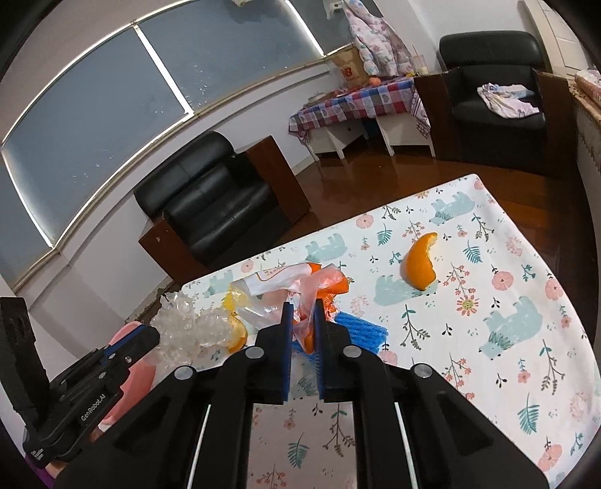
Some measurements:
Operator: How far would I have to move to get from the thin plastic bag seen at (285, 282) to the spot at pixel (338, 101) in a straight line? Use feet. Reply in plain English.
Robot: Measured point to point, the thin plastic bag seen at (285, 282) and the spot at pixel (338, 101) are 5.6 ft apart.
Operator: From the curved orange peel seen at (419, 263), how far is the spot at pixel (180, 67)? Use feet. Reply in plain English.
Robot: distance from the curved orange peel seen at (419, 263) to the spot at pixel (180, 67) is roughly 6.9 ft
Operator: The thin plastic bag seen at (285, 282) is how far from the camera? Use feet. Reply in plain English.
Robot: From where the picture was taken, the thin plastic bag seen at (285, 282) is about 0.5 ft away.
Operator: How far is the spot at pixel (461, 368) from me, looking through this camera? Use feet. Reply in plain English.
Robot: The image puts the spot at pixel (461, 368) at a depth of 0.4 ft.
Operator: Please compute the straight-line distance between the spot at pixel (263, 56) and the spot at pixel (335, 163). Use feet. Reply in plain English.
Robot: The straight-line distance between the spot at pixel (263, 56) and the spot at pixel (335, 163) is 4.2 ft.
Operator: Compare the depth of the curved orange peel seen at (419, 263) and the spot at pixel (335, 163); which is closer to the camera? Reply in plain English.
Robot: Between the curved orange peel seen at (419, 263) and the spot at pixel (335, 163), the one closer to the camera is the curved orange peel seen at (419, 263).
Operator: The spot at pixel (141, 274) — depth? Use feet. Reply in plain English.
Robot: The camera sees the spot at pixel (141, 274) at a depth of 5.2 ft.
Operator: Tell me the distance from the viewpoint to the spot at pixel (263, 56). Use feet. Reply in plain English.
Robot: Measured from the camera, the spot at pixel (263, 56) is 5.2 ft away.
